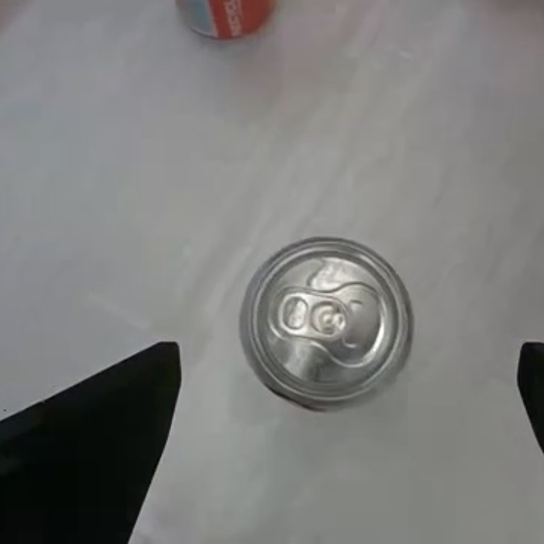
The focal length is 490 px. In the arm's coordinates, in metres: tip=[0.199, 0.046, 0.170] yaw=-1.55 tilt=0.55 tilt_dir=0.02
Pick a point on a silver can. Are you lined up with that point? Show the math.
Silver can: at (324, 319)
Spot straight below the gripper: (331, 366)
Offset right in the picture ≈ -0.003 m
Offset up in the picture ≈ 0.016 m
Picture right, in the arm's axes = (cos(yaw), sin(yaw)) = (cos(-1.55), sin(-1.55)) = (0.021, -1.000)
Picture up, in the arm's axes = (-sin(yaw), cos(yaw)) = (1.000, 0.021)
Move = offset right · picture right + offset up · picture up = -0.003 · (0.021, -1.000) + 0.016 · (1.000, 0.021) = (0.016, 0.003) m
New position = tip + move = (0.199, 0.046) + (0.016, 0.003) = (0.215, 0.049) m
Distance to move = √(0.016² + 0.003²) = 0.016 m
Lined up (within 0.02 m)? 0.016 < 0.02, so yes
